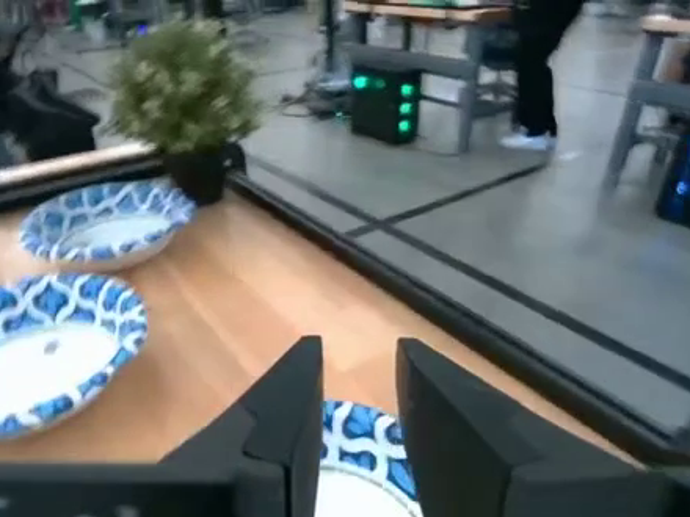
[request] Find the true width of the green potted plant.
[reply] 15.6 cm
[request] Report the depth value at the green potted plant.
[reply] 56.5 cm
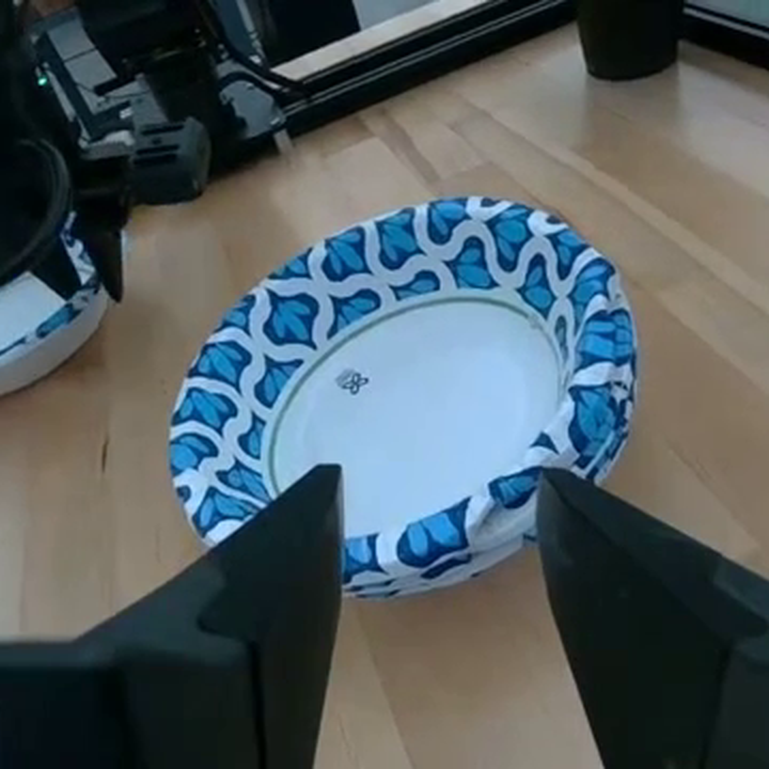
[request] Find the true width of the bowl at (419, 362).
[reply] 17.5 cm
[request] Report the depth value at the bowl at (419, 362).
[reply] 32.4 cm
